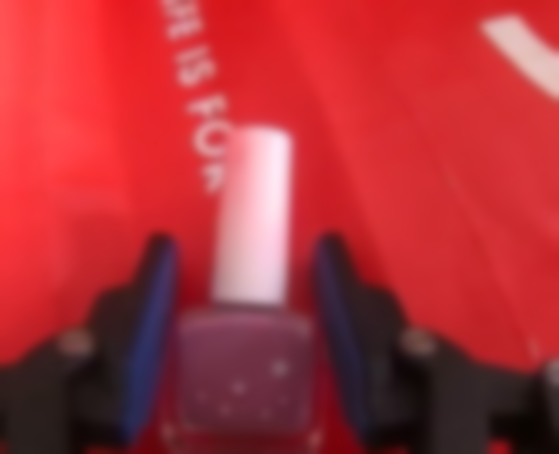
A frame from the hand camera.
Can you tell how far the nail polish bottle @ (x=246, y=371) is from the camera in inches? Around 4.1 in.
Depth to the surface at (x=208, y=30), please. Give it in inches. I'd say 6.5 in.
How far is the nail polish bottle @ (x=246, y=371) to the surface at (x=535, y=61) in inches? Close to 5.4 in.
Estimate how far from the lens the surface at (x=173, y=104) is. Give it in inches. That's 6.1 in.
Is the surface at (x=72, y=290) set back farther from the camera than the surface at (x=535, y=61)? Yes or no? No.
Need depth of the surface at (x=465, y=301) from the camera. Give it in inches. I'd say 4.9 in.
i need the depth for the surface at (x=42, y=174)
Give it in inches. Roughly 5.2 in.
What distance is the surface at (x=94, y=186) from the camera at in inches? About 5.4 in.
